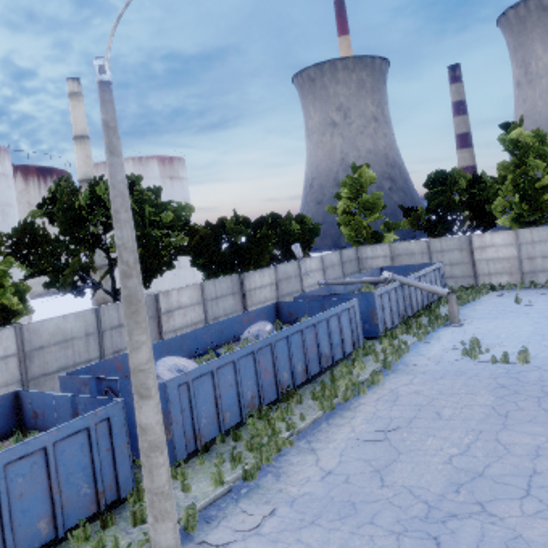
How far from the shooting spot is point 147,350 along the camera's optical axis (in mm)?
8949

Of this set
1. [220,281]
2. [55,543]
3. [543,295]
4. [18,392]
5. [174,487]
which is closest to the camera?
[55,543]

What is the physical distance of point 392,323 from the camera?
25.7 meters

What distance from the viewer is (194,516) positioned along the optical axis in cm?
1065

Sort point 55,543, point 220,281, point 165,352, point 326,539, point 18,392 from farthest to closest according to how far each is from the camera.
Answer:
point 220,281, point 165,352, point 18,392, point 55,543, point 326,539

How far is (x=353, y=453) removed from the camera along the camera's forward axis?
1303cm

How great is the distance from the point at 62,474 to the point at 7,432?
14.6ft

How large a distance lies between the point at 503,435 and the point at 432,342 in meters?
9.98

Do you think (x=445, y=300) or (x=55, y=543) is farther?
(x=445, y=300)

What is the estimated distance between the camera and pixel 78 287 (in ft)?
90.1

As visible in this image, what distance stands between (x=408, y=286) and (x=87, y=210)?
16.4m

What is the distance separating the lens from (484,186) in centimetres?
3832

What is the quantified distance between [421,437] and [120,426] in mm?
7367

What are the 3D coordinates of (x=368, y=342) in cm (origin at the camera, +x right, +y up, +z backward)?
(440, -311, -2432)

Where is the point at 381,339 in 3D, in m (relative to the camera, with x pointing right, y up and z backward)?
(4.83, -2.86, -23.46)

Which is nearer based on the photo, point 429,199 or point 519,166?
point 519,166

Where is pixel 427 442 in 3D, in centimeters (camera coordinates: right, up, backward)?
(380, -410, -1306)

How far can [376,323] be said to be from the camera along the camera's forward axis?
24210mm

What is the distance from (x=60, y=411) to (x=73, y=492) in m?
2.86

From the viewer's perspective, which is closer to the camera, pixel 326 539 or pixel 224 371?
pixel 326 539

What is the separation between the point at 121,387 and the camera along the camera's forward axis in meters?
14.1

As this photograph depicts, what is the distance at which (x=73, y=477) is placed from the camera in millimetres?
11005

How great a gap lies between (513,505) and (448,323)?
16577 millimetres
